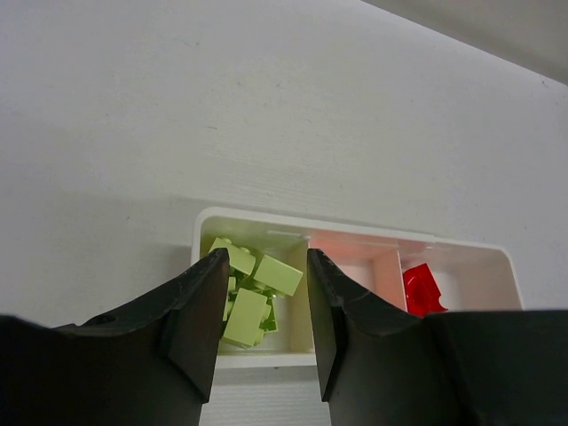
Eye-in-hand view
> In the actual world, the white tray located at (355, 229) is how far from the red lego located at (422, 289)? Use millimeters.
111 millimetres
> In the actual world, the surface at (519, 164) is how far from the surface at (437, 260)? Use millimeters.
275 millimetres
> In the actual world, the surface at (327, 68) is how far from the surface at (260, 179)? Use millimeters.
184 millimetres
